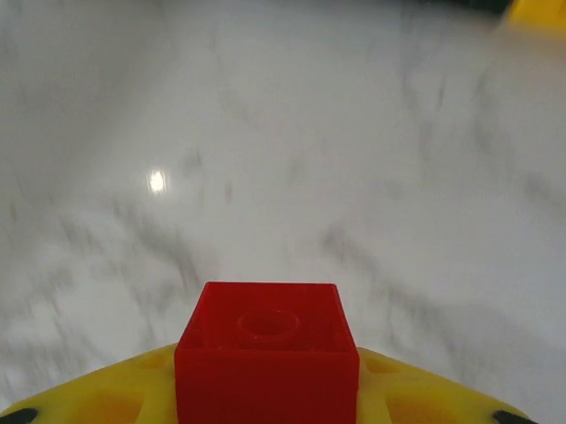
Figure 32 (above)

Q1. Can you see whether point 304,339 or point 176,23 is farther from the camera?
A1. point 176,23

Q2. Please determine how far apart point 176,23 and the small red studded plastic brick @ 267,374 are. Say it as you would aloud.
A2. twenty-two centimetres

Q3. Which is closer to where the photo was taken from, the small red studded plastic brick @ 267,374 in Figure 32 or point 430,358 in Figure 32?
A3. the small red studded plastic brick @ 267,374 in Figure 32

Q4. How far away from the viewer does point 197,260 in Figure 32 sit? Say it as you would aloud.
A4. twenty-two centimetres

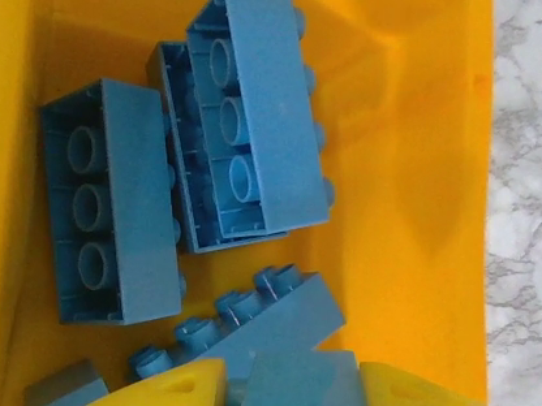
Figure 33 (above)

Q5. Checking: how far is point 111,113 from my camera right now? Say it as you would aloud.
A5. thirteen centimetres

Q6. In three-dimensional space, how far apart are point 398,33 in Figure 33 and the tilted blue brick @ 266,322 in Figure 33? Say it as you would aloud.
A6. nine centimetres

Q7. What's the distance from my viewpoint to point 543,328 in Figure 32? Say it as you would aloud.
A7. nineteen centimetres

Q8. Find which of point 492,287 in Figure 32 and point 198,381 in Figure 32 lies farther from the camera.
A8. point 492,287 in Figure 32

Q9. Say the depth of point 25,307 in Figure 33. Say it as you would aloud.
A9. fifteen centimetres

